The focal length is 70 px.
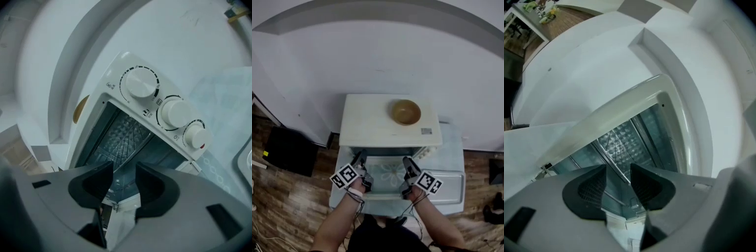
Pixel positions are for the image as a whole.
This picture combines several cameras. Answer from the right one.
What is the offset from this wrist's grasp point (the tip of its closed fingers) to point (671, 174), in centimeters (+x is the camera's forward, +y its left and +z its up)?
(-4.8, -4.9, 0.7)

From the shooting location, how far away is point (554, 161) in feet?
0.230

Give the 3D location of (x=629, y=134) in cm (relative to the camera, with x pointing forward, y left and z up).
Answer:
(33.8, 0.1, -3.7)

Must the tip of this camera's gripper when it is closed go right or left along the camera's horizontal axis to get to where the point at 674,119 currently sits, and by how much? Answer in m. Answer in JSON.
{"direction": "right", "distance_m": 0.063}

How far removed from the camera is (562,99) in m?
0.406

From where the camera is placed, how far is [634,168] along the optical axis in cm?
8.9

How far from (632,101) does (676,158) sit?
0.119 meters

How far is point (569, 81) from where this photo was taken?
1.324ft

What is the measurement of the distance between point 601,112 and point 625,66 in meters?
0.581

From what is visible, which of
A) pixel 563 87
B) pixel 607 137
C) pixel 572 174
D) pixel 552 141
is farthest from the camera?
pixel 563 87

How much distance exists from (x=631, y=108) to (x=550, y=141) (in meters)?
0.223

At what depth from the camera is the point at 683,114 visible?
84 millimetres

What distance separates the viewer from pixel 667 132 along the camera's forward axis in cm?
10.2

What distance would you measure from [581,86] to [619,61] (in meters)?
0.340

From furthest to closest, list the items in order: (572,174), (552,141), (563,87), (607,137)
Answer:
1. (563,87)
2. (607,137)
3. (552,141)
4. (572,174)

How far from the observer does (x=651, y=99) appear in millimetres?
77

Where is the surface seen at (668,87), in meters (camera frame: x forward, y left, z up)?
(0.074, -0.043, 0.042)

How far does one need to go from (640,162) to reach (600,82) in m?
0.563

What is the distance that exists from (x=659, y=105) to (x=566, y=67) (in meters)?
0.633

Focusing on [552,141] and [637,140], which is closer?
[552,141]

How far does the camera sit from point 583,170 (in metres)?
0.064

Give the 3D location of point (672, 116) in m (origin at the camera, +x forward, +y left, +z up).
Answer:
(0.086, -0.052, 0.012)

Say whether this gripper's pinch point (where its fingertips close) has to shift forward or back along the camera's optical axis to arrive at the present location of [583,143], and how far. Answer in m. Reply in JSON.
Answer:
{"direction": "back", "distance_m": 0.037}

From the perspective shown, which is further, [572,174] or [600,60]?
[600,60]

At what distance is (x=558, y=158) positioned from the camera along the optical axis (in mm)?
70

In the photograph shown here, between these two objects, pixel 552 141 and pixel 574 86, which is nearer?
pixel 552 141

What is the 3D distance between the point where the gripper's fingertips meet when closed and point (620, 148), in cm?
24.7
